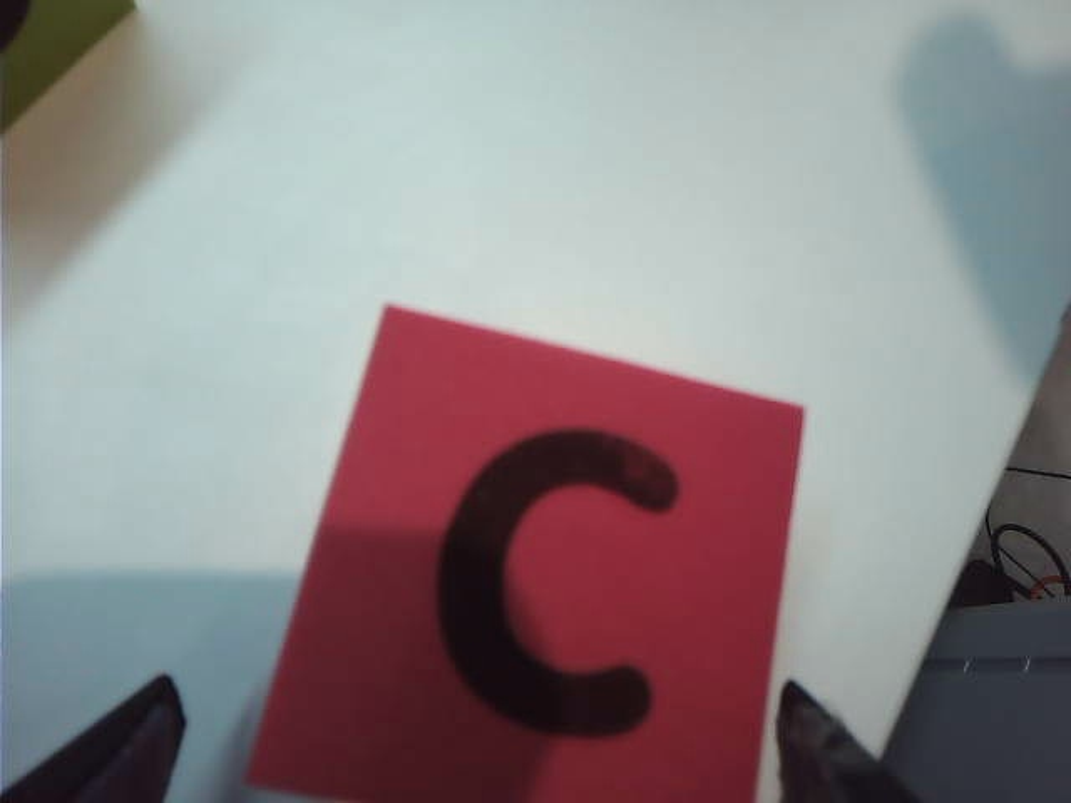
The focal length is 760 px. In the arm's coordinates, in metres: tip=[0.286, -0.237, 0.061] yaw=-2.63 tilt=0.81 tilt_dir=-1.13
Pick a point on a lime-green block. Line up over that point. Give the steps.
Lime-green block: pixel (61, 29)
Spot straight below the gripper: (475, 707)
Gap right in the picture ~ -0.079 m
Gap up in the picture ~ 0.107 m
Picture right, in the arm's axes = (cos(yaw), sin(yaw)) = (cos(-2.63), sin(-2.63)) = (-0.872, -0.490)
Picture up, in the arm's axes = (-sin(yaw), cos(yaw)) = (0.490, -0.872)
Move = gap right * picture right + gap up * picture up = -0.079 * (-0.872, -0.490) + 0.107 * (0.490, -0.872) = (0.121, -0.055) m
Target = tip + move = (0.286, -0.237) + (0.121, -0.055) = (0.407, -0.292) m
Length of the move = sqrt(0.121**2 + (-0.055)**2) = 0.133 m
Already lined up (within 0.02 m)? 0.133 >= 0.02, so no
